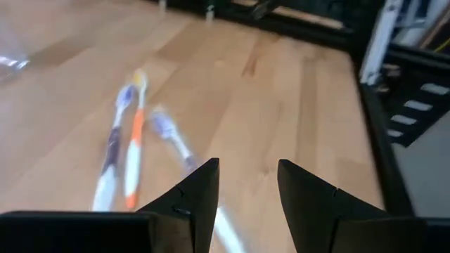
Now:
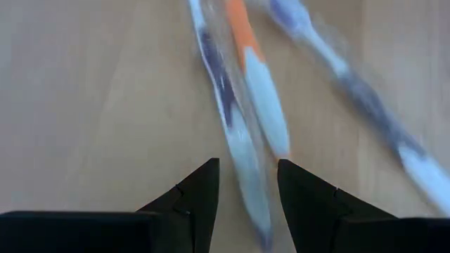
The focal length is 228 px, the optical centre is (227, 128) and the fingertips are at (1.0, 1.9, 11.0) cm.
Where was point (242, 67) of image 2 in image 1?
[126, 148]
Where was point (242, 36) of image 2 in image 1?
[134, 134]
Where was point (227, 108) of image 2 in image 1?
[106, 167]
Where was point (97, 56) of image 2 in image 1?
[50, 133]
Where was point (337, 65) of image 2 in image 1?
[185, 152]
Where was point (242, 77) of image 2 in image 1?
[125, 154]
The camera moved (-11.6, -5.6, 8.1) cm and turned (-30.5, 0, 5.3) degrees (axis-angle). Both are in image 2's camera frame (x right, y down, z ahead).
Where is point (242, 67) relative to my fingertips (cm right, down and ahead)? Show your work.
Same point in image 1: (126, 148)
Lens distortion: small
Corrected for the turn = (126, 148) rotated by (30.5, 0, -5.3) degrees = (113, 30)
Parallax in x = 113 - 242 = -129 px
Pixels from centre = 113 - 227 = -114 px
Depth = (focal length × move right - pixels from centre × move ahead) / parallax = (228 × (-11.6) - (-114) × 8.1) / (-129) = (-2644.8 - (-923.4)) / (-129) = -1721.4 / (-129) = 13.3 cm
Right of the camera = (x - centre x) × depth / focal length = (242 - 227) × 13.3 / 228 = 0.9 cm
Down from the camera = (y - centre y) × depth / focal length = (67 - 128) × 13.3 / 228 = -3.6 cm
Offset = (right, down, depth) - fingertips = (0.9, -3.6, 13.3) - (1.0, 1.9, 11.0) = (-0.1, -5.5, 2.3) cm
Between the fingers? no
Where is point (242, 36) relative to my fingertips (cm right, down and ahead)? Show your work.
Same point in image 1: (134, 134)
Lens distortion: small
Corrected for the turn = (134, 134) rotated by (30.5, 0, -5.3) degrees = (117, 12)
Parallax in x = 117 - 242 = -125 px
Pixels from centre = 117 - 227 = -110 px
Depth = (focal length × move right - pixels from centre × move ahead) / parallax = (228 × (-11.6) - (-110) × 8.1) / (-125) = (-2644.8 - (-891)) / (-125) = -1753.8 / (-125) = 14.0 cm
Right of the camera = (x - centre x) × depth / focal length = (242 - 227) × 14.0 / 228 = 0.9 cm
Down from the camera = (y - centre y) × depth / focal length = (36 - 128) × 14.0 / 228 = -5.6 cm
Offset = (right, down, depth) - fingertips = (0.9, -5.6, 14.0) - (1.0, 1.9, 11.0) = (-0.1, -7.5, 3.0) cm
Between the fingers? no
